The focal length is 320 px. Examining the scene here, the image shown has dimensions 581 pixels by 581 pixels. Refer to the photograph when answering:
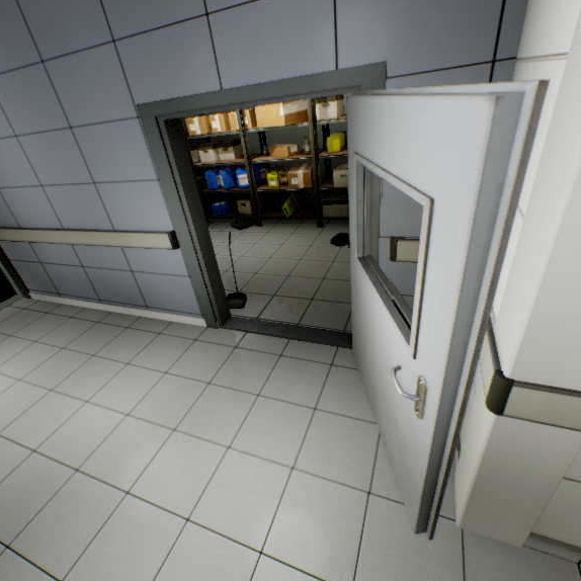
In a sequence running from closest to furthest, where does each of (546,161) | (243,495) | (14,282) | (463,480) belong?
(546,161), (463,480), (243,495), (14,282)

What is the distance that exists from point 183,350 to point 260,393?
1.08 m

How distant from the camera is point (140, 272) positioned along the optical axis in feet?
11.8

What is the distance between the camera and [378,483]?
201 centimetres

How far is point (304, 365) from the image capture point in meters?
2.95

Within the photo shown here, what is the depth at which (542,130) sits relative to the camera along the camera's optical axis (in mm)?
1161

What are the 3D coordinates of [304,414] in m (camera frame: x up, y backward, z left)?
(-0.97, -2.50, -0.10)

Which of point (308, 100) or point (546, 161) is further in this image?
point (308, 100)

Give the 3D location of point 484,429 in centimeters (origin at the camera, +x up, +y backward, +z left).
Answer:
(-59, -139, -82)

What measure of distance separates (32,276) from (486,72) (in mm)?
5508

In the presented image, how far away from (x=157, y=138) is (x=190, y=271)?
123 cm

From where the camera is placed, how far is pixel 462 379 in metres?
1.13

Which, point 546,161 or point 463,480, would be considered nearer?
point 546,161

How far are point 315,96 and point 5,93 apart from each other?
2.98m

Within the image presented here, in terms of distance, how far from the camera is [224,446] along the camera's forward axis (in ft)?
7.66

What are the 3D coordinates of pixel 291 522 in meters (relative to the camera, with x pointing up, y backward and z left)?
(-1.36, -1.87, 0.00)

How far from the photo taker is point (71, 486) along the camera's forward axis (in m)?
2.19

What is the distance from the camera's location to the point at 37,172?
132 inches

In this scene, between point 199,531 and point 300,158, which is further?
point 300,158

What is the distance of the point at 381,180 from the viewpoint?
2181 millimetres

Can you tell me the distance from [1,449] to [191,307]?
1.96 metres

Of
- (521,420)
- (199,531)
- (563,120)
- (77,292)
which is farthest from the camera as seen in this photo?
(77,292)

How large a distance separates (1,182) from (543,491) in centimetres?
538
